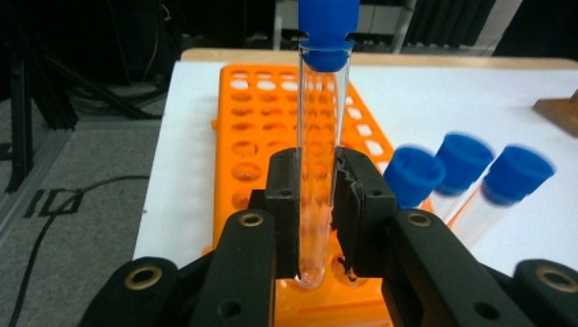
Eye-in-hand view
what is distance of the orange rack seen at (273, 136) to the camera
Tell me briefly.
Estimated at 8.3 inches.

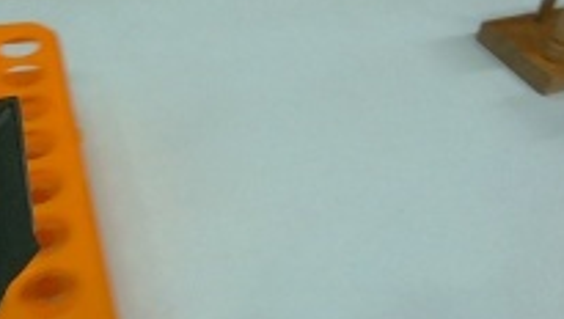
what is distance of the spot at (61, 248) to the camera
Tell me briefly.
Estimated at 7.8 inches.

